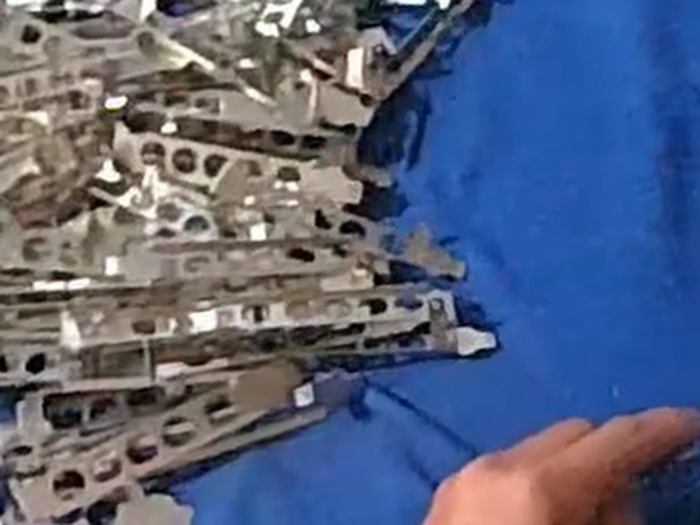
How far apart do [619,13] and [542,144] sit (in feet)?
0.324

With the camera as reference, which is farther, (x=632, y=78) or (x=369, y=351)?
(x=632, y=78)

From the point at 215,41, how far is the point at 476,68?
13.4 centimetres

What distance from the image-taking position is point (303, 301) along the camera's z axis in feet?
1.866

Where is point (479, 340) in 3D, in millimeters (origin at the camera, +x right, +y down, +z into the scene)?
(58, 35, 561)

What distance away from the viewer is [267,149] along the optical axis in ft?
2.039

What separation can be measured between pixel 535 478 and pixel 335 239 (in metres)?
0.184

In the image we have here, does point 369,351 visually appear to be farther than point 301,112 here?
No

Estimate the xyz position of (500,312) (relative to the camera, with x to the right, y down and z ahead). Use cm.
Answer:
(6.8, 2.3, 56.9)

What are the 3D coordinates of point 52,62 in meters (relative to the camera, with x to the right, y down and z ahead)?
(-0.143, -0.099, 0.637)

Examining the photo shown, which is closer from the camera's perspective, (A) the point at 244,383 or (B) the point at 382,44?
(A) the point at 244,383

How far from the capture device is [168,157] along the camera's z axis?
61.4 centimetres

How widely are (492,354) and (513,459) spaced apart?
0.105m

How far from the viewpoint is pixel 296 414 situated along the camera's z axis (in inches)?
21.42

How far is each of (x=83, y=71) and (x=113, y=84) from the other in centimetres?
1.6

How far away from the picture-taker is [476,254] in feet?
1.925

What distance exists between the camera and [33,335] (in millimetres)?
581

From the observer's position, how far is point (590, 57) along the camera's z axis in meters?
0.644

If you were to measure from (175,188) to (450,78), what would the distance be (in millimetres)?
150

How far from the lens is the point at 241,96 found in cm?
62.6

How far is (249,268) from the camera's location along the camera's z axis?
57.9 cm
